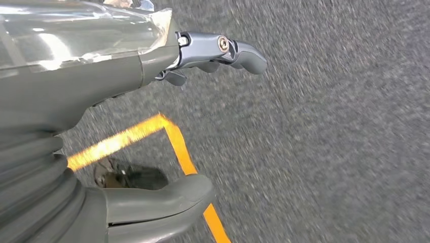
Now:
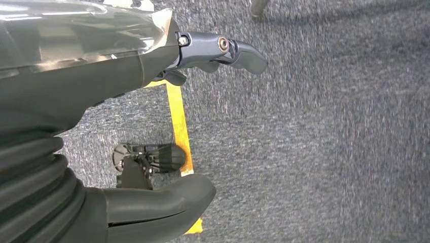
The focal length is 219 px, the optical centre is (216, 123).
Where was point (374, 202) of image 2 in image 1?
out of view
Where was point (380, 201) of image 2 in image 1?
out of view
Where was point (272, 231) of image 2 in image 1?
out of view
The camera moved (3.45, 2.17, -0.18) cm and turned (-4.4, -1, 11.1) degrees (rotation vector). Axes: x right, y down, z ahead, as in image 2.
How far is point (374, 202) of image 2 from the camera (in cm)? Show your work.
Same point in image 1: out of view, so can't triangulate
Depth by eye ≈ 59.7 cm
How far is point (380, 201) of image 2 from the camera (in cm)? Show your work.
Same point in image 1: out of view, so can't triangulate
Depth by eye ≈ 59.8 cm
